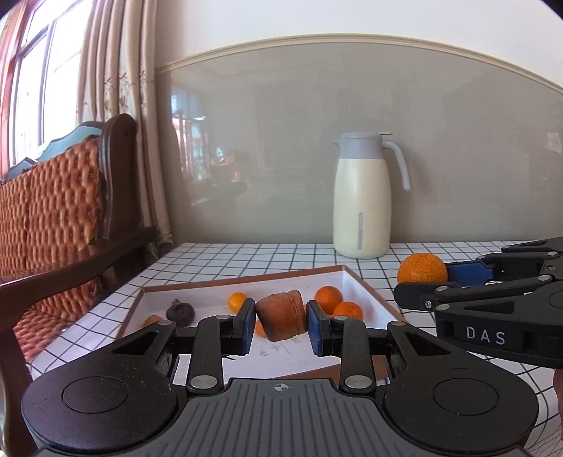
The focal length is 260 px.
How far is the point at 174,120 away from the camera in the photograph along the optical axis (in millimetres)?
683

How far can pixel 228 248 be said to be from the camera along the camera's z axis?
0.69 m

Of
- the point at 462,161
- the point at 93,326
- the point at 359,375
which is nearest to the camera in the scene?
the point at 359,375

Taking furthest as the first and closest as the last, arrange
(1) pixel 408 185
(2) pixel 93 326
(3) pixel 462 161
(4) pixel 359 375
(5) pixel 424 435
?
(3) pixel 462 161
(1) pixel 408 185
(2) pixel 93 326
(4) pixel 359 375
(5) pixel 424 435

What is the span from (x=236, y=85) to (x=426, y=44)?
22.11 inches

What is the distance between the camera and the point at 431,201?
0.63 metres

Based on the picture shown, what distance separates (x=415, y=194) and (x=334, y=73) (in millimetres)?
388

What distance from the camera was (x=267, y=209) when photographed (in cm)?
71.9

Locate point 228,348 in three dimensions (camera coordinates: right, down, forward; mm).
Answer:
(-21, 43, 99)

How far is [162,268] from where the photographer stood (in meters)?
0.57

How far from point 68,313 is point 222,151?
69.8 cm

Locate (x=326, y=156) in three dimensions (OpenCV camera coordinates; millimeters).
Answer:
(117, -225, 650)

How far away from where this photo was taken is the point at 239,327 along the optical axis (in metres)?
0.10

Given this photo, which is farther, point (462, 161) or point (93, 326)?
point (462, 161)

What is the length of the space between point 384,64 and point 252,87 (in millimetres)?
366

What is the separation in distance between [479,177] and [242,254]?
2.292 feet

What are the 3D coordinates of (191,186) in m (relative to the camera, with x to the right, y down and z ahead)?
(-0.265, -0.168, 0.737)

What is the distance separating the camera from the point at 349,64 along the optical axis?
56.1cm

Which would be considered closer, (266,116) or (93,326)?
(93,326)

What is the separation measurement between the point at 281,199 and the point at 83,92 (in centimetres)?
79.6

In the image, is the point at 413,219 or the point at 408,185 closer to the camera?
the point at 408,185

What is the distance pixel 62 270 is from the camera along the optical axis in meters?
0.37

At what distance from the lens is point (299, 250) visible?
25.38 inches
